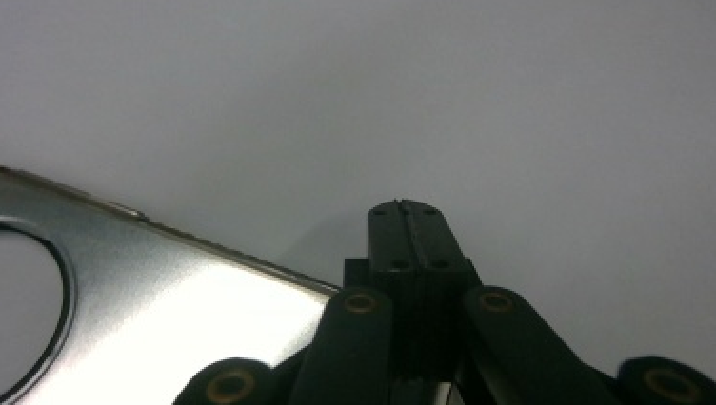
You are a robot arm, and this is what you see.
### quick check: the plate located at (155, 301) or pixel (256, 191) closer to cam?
The nearer one is the plate located at (155, 301).

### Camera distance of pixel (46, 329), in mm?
Roughly 100 millimeters.

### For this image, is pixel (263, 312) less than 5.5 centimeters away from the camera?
no

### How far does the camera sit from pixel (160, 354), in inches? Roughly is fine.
4 inches.

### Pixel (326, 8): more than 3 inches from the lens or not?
yes

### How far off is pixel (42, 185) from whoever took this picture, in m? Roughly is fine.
Its depth is about 0.12 meters.

